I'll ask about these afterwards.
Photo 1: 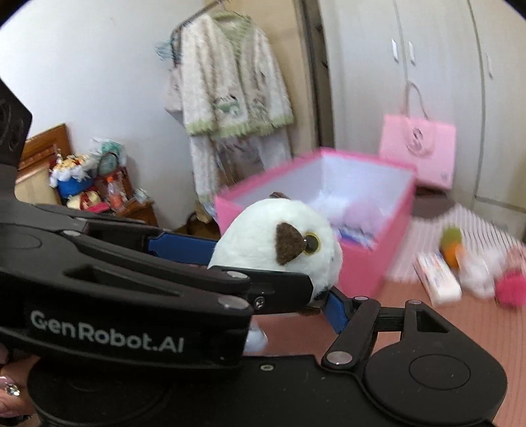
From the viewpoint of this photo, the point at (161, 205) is 153 cm away.
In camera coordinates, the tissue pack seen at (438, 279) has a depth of 25 cm.
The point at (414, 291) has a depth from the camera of 27 cm.
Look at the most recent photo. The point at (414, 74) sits 70 cm from the camera.
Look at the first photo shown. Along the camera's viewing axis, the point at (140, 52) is 106 cm out.
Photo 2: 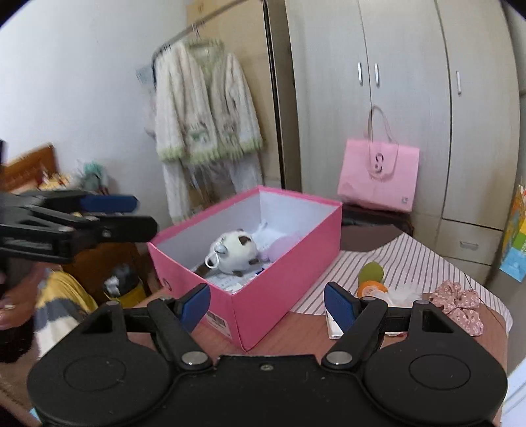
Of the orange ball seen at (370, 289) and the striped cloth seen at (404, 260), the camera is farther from the striped cloth.
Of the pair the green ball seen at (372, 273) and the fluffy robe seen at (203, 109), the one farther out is the fluffy robe.
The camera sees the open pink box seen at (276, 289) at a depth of 31 cm.
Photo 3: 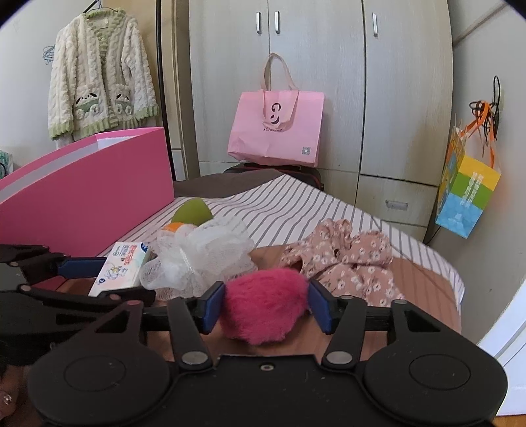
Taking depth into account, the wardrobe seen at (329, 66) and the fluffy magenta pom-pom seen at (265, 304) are 88 cm apart.
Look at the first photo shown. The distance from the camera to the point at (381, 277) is 28 cm.
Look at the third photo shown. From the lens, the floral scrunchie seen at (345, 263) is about 18 cm away.
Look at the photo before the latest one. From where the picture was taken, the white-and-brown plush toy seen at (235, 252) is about 41 cm away.
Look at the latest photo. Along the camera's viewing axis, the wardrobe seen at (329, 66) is 70 cm out.
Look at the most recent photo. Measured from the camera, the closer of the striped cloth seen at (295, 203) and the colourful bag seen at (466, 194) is the striped cloth.
